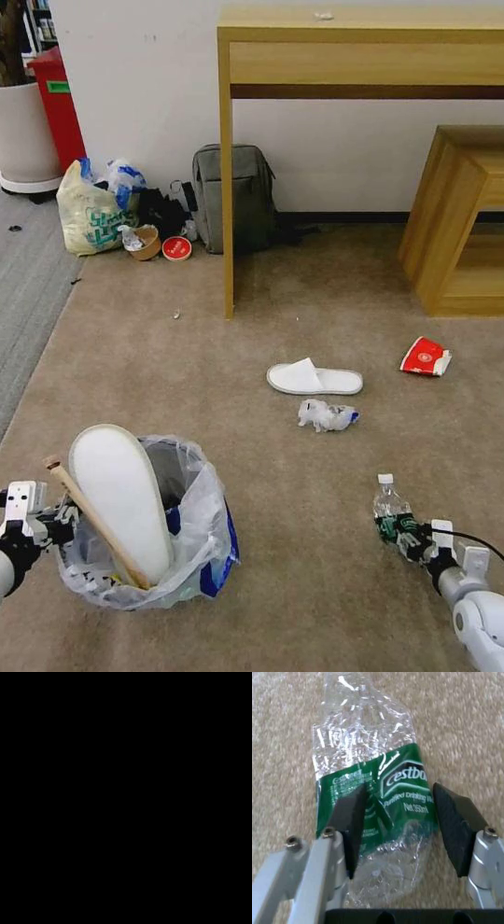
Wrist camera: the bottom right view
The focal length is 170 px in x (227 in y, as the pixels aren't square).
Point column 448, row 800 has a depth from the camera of 10.3 cm.
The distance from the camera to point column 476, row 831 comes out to 8.1 cm.
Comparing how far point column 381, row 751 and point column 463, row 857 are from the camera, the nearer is point column 463, row 857.
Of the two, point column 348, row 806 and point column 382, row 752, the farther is point column 382, row 752.
